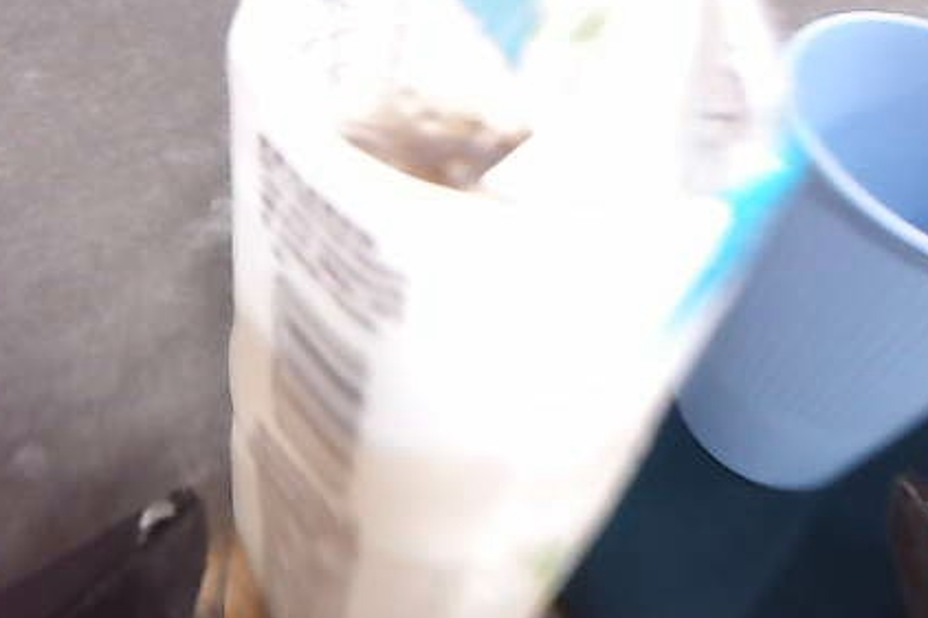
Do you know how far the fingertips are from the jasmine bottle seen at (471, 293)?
4.0 cm
